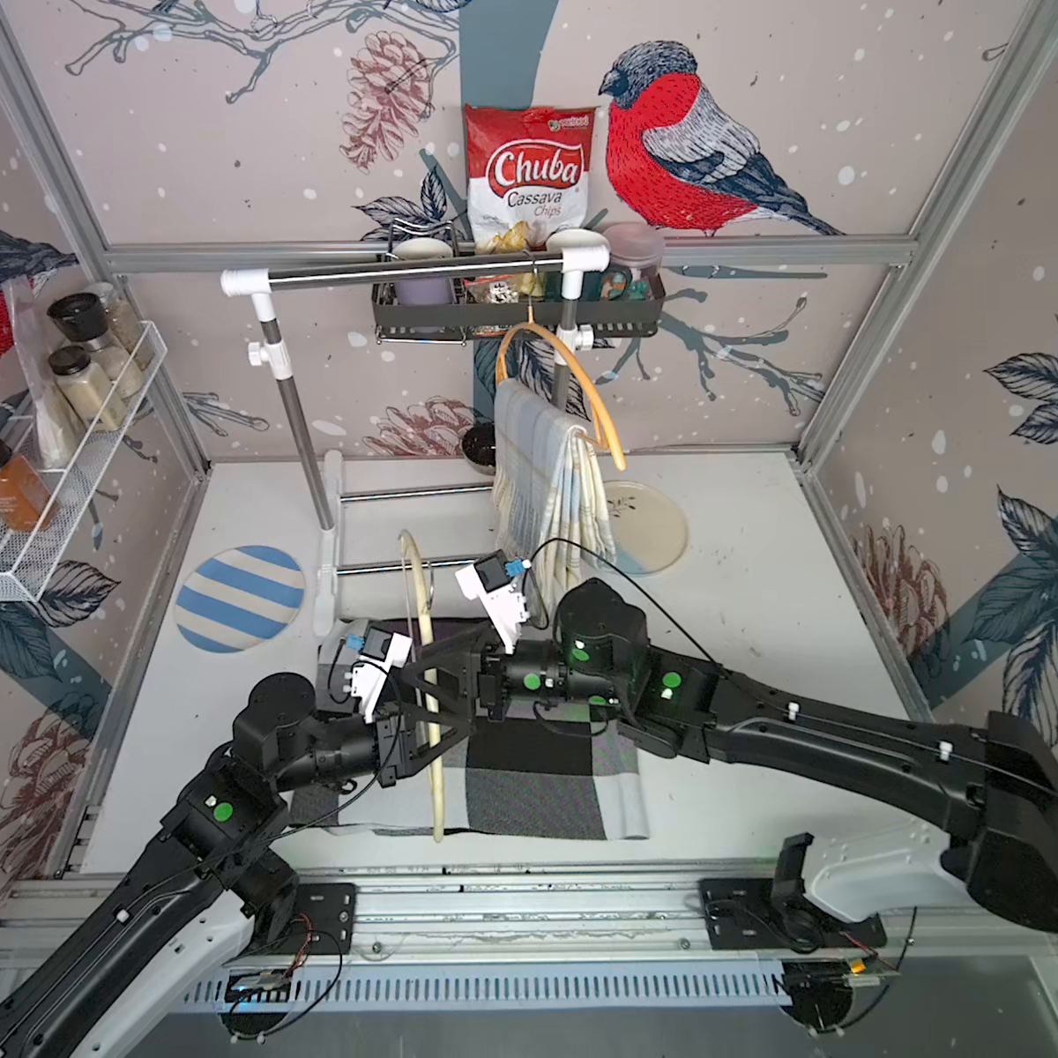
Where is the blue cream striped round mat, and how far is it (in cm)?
(234, 599), 103.6 cm
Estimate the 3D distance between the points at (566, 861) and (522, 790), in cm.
9.7
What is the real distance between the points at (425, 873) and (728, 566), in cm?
66.8
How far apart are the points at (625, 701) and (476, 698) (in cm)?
13.1
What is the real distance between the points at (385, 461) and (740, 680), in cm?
86.0
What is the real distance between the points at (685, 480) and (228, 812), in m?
0.95
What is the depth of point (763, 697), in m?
0.51
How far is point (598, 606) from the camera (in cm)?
54.2
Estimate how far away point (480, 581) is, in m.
0.60
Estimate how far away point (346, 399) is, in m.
1.19
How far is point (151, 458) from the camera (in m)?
1.13
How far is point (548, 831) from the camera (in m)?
0.80
